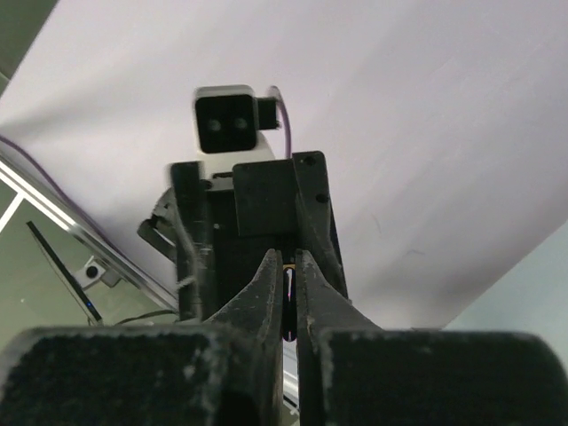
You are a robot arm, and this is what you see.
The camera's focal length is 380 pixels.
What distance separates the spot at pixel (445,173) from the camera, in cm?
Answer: 70.7 centimeters
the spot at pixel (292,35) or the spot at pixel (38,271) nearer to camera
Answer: the spot at pixel (292,35)
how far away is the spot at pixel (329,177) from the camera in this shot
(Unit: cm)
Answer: 73.0 centimeters
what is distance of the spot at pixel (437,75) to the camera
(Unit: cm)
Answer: 66.7 centimeters
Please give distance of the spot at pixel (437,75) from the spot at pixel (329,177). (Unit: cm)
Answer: 26.3 centimeters
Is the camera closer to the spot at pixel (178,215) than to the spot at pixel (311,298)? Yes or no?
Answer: no
